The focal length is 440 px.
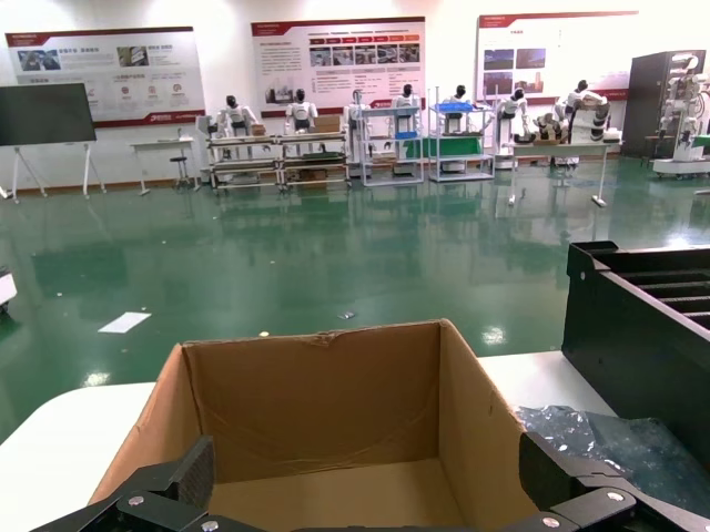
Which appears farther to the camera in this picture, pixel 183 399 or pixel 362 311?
pixel 362 311

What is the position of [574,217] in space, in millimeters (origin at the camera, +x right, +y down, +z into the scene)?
(2191, -456, 4273)

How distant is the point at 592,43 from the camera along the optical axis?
6.284 meters

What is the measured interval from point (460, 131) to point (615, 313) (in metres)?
5.818

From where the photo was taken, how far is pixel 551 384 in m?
0.555

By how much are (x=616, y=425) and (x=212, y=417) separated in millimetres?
420

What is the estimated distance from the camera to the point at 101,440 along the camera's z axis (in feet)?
1.598

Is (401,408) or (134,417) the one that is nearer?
(401,408)

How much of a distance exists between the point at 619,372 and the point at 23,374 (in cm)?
274.4

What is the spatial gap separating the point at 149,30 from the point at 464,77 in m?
4.511

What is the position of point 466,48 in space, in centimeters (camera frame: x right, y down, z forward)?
(165.6, -312.6, 625.8)

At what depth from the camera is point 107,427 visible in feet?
1.668

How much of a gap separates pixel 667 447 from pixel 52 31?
25.457ft

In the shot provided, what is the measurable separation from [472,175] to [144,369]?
16.976 feet

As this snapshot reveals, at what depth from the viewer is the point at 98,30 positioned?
592.0cm

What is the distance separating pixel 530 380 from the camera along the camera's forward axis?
1.851 feet

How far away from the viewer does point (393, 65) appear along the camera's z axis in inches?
247.54

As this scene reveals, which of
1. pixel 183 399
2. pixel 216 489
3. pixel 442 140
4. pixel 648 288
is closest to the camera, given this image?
pixel 183 399

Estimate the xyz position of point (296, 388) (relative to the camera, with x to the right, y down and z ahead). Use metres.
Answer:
(-0.051, 0.116, 0.404)

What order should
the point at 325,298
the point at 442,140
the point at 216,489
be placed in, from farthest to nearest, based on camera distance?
1. the point at 442,140
2. the point at 325,298
3. the point at 216,489

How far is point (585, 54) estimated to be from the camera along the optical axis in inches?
249.20

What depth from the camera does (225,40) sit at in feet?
19.912

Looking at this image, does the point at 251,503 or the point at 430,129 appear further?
the point at 430,129
